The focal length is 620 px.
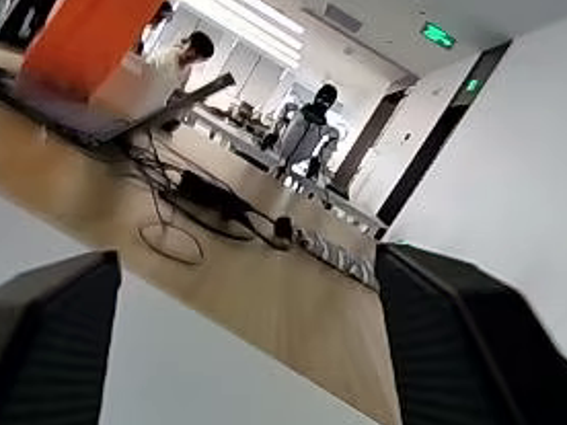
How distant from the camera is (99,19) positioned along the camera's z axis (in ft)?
3.52

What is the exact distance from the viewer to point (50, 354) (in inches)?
2.87

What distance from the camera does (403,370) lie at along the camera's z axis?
0.290ft

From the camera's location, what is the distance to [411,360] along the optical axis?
0.279 feet

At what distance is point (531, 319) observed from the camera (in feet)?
0.23

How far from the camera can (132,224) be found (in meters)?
0.65

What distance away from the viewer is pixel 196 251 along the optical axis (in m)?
0.70
